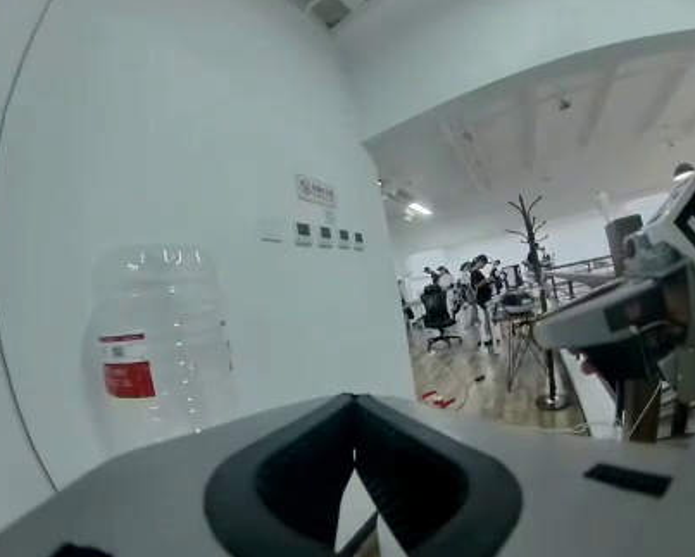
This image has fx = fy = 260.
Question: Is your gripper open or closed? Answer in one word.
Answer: Closed

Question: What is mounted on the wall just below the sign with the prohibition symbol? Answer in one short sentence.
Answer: A row of small square panels is on the wall below the sign.

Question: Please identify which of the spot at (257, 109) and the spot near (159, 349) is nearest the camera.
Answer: the spot near (159, 349)

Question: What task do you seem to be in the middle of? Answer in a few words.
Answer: Possibly approaching a large clear plastic jug.

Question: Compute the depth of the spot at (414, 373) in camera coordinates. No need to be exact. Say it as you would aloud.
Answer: three hundred fifty-one centimetres

